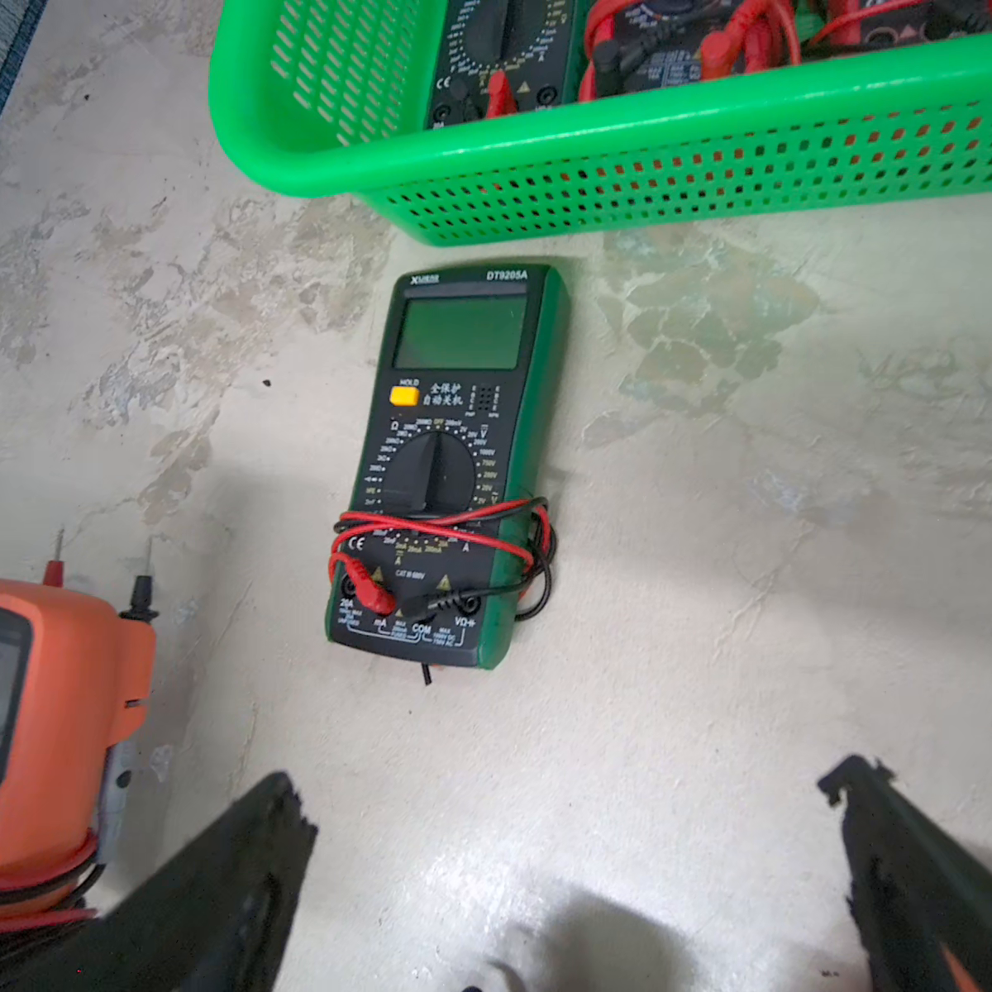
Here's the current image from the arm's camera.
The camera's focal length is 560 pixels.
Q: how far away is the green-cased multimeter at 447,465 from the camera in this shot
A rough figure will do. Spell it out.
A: Two hundred forty-one millimetres
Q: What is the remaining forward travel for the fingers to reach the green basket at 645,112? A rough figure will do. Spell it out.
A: One hundred thirty-eight millimetres
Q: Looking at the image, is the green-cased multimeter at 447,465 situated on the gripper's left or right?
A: Left
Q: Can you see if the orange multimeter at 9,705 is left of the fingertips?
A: Yes
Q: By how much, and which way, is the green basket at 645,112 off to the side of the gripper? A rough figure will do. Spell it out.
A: Twenty-two millimetres right
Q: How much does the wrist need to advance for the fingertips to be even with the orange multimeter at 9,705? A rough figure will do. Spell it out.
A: Seventy-nine millimetres
